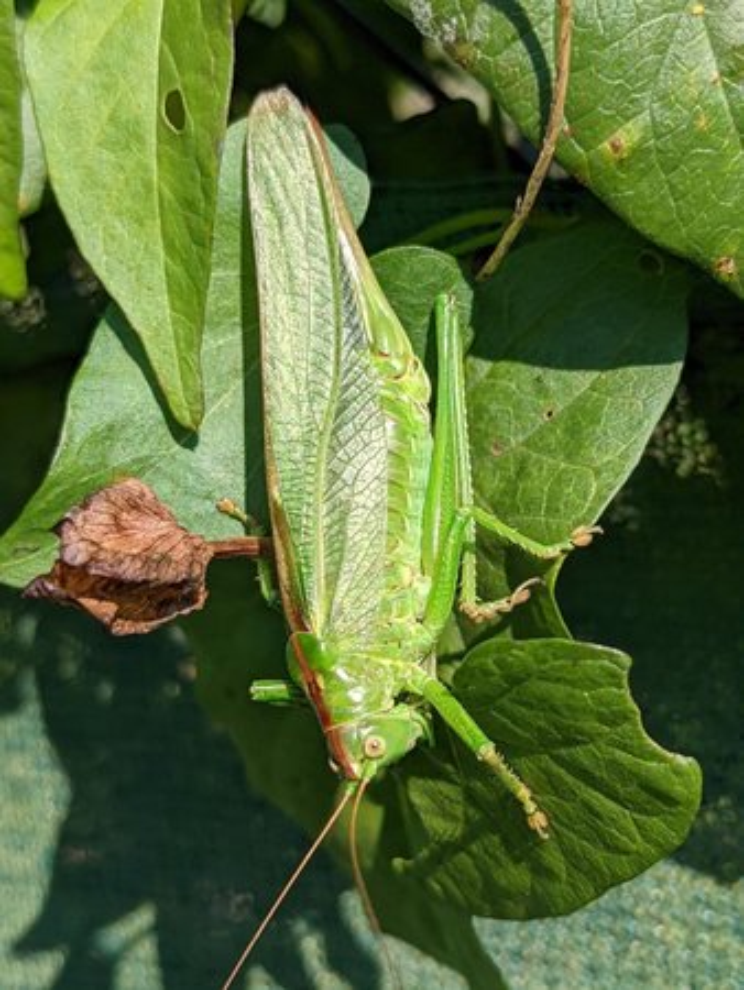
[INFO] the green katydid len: 5.7 cm.
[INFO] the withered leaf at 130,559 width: 1.0 cm.
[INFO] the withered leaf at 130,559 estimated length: 1.6 cm.
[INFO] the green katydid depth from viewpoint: 19.5 cm.
